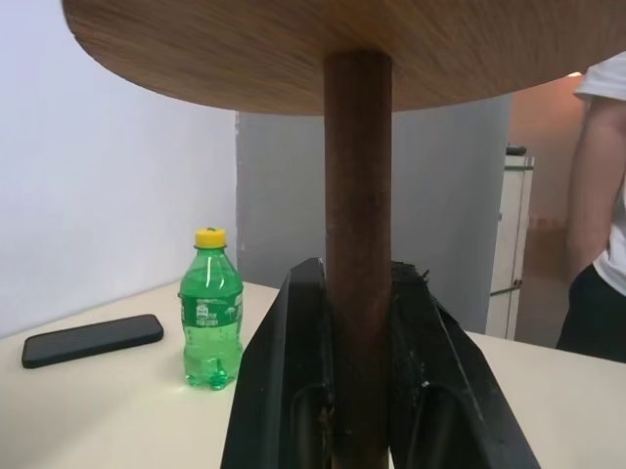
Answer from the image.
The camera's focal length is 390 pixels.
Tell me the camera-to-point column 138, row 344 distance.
That's 47 cm.
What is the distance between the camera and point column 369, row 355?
It's about 7 cm away.
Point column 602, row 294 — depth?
The camera is 64 cm from point column 602, row 294.
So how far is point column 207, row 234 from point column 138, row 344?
Approximately 19 cm.
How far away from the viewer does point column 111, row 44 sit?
7 cm from the camera.
